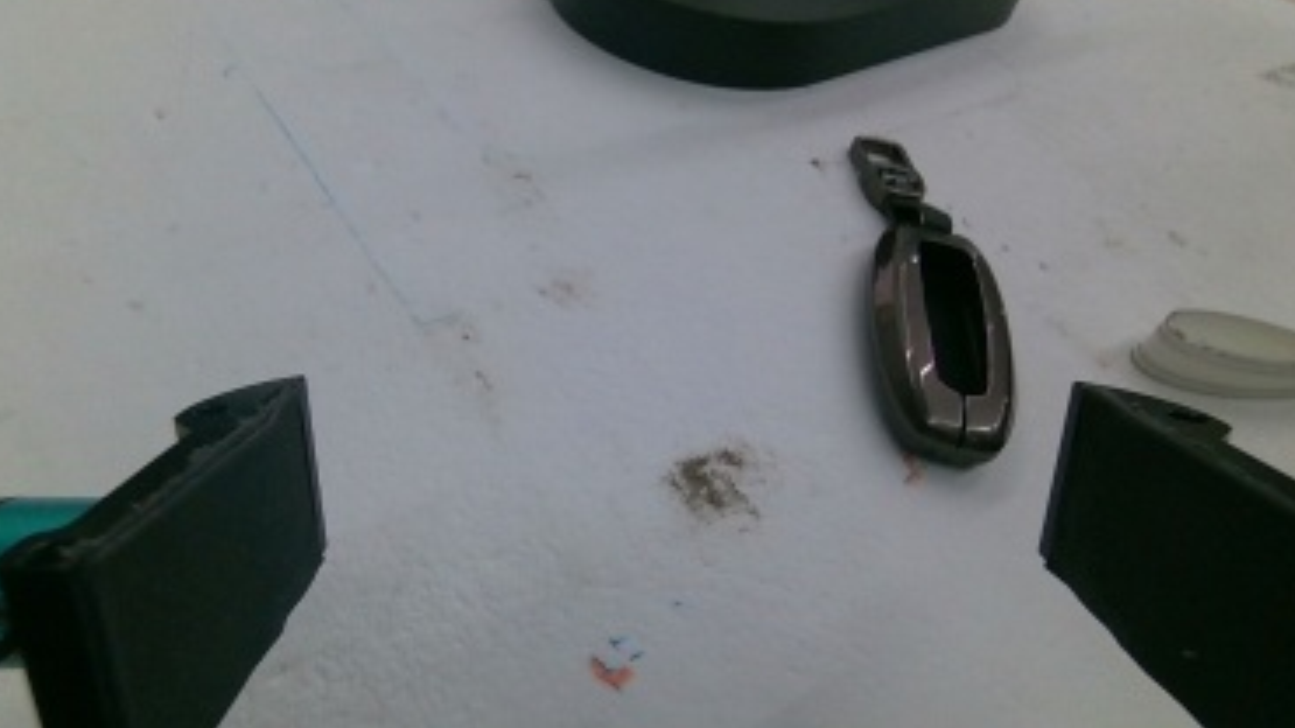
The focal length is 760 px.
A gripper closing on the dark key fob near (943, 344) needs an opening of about 4.0 cm.
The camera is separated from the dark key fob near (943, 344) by 21.4 cm.
